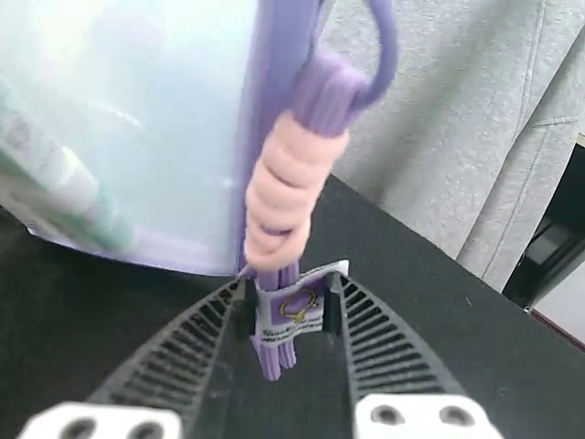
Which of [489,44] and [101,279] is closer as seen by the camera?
[101,279]

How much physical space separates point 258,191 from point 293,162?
0.048 ft

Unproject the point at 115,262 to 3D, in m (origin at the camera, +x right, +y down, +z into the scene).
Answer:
(-0.101, 0.027, 0.245)

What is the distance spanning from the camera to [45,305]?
21.0cm

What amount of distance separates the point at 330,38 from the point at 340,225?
13.02 inches

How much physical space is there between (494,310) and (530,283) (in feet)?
5.23

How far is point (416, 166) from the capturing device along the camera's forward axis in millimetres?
619

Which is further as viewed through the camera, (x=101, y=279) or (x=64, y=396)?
(x=101, y=279)

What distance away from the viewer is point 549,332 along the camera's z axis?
0.34 meters

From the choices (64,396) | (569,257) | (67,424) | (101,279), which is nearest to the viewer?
(67,424)

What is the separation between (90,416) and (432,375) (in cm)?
6.8

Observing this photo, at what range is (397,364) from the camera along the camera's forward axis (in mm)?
92

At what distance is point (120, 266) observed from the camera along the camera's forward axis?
24.3cm

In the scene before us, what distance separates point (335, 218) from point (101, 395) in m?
0.29

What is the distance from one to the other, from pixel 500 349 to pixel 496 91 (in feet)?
1.09

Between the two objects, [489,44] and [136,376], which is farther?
[489,44]

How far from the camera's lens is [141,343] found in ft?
0.70

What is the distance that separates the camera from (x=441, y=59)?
507 millimetres

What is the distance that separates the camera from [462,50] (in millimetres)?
491

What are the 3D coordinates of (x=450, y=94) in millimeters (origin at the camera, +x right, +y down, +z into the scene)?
(209, -157, 536)

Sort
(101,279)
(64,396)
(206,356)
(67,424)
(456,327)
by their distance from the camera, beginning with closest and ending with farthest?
(67,424)
(206,356)
(64,396)
(101,279)
(456,327)

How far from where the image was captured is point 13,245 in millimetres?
230

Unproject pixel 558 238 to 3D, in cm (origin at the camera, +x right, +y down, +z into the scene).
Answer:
(102.7, 8.3, 157.9)
